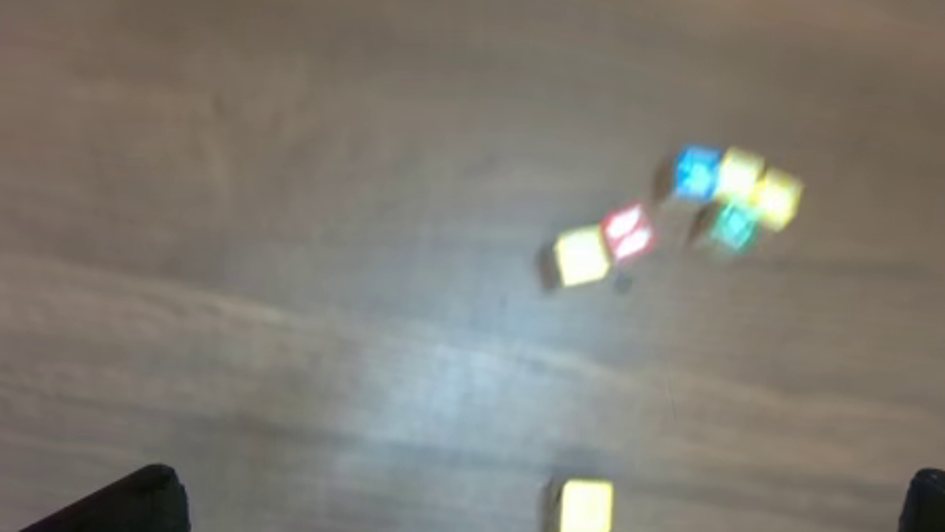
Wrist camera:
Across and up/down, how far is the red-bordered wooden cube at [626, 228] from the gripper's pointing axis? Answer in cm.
It's 6.2cm to the right and 10.6cm down in the gripper's frame.
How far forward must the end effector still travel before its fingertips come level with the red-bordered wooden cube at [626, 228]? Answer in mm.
About 348mm, forward only.
